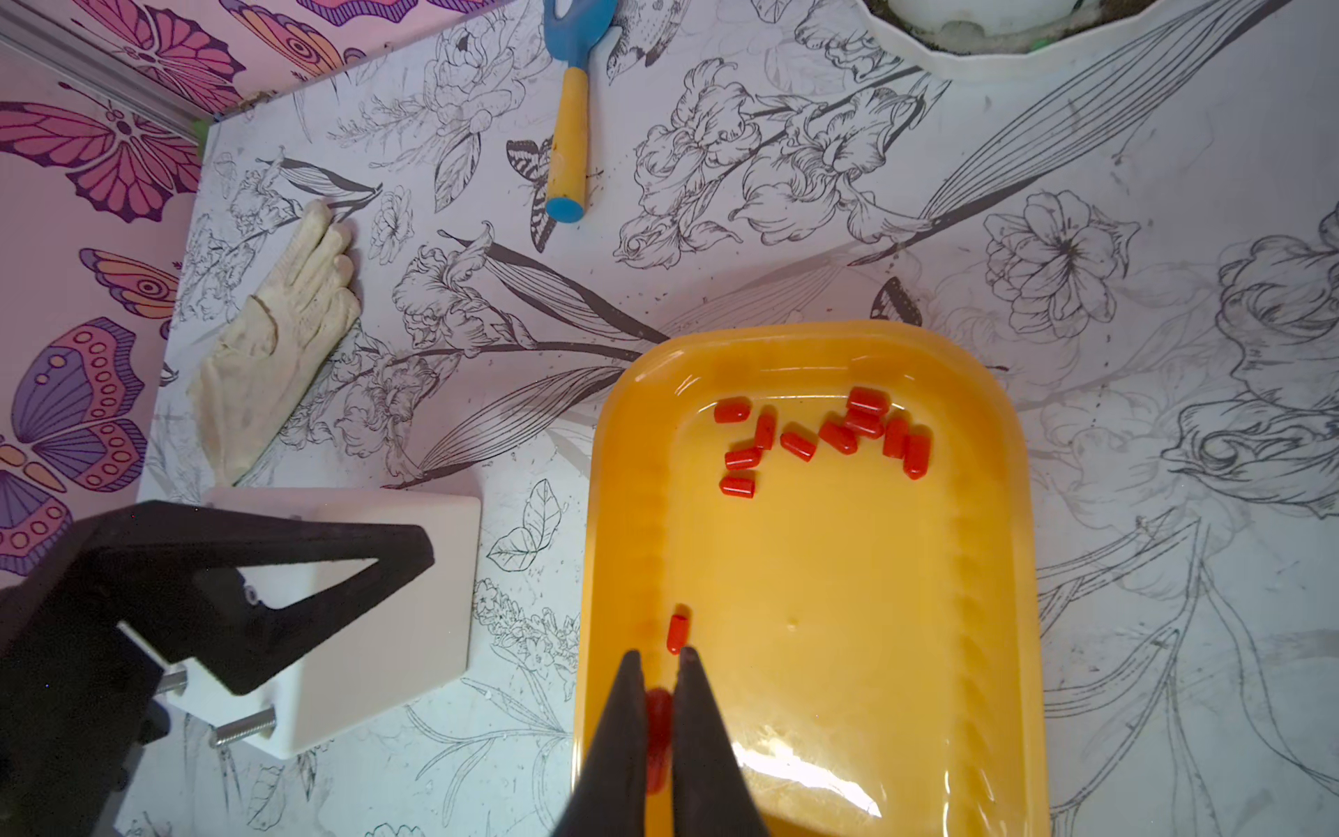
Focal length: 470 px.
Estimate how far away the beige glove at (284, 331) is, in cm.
44.5
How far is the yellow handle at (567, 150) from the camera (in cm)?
31.5
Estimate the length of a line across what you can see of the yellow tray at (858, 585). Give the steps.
True span ≈ 16.5 cm
Edges: (584, 579), (1034, 579)
Apparent span = 1034 - 584 = 450 px
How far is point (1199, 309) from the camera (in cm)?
19.2
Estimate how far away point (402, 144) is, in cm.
41.5
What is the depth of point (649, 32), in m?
0.324
